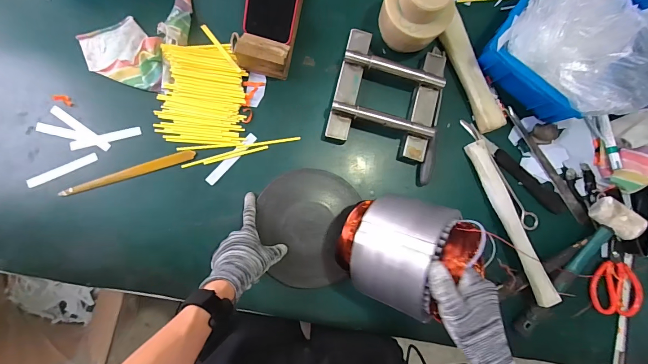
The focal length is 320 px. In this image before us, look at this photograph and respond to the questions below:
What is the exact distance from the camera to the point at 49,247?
0.497m

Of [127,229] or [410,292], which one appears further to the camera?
[127,229]

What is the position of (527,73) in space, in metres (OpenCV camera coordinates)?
(0.328, -0.175, 0.517)

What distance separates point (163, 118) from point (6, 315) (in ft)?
2.849

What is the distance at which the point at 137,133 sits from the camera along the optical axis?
0.530 m

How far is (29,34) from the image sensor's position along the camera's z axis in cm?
52.6

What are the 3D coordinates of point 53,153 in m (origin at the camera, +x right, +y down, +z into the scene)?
(-0.434, -0.046, 0.514)

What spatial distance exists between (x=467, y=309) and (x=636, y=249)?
18.03 inches

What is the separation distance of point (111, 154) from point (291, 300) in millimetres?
379

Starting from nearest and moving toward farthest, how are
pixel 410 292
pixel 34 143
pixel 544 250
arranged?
pixel 410 292 → pixel 34 143 → pixel 544 250

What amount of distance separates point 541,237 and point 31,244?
0.844 meters

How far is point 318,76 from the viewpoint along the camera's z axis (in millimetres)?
564

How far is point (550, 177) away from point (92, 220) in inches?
31.06

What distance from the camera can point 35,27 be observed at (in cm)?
52.6

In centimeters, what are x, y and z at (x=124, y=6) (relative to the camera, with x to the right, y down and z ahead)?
(-34.1, -30.0, 54.7)

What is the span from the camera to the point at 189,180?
0.532 m

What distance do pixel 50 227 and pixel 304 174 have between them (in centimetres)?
40.5

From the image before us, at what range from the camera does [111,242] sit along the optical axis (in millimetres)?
505

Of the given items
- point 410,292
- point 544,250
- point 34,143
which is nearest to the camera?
point 410,292

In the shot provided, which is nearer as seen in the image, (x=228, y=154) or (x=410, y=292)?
(x=410, y=292)

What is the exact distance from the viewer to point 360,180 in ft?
1.844

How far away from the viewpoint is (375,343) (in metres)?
0.488

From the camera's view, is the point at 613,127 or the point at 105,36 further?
the point at 613,127
